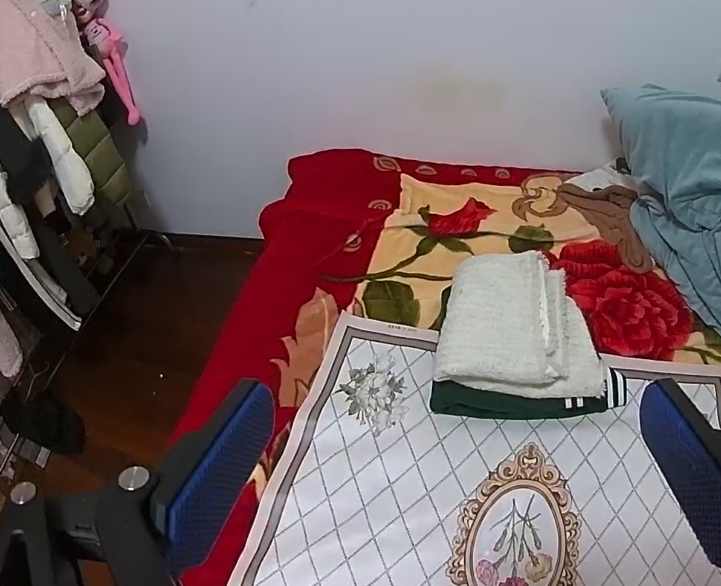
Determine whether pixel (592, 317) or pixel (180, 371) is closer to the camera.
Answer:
Pixel (592, 317), it seems.
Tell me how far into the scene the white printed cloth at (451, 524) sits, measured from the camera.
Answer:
About 680mm.
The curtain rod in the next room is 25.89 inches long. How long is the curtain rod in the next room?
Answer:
25.89 inches.
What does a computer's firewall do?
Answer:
It monitors network traffic and blocks connections that its rules don't allow.
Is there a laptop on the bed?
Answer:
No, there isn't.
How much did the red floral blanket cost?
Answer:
I can't tell its price from the photo.
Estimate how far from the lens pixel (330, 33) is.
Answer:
Roughly 1207mm.
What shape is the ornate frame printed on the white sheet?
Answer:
Oval.
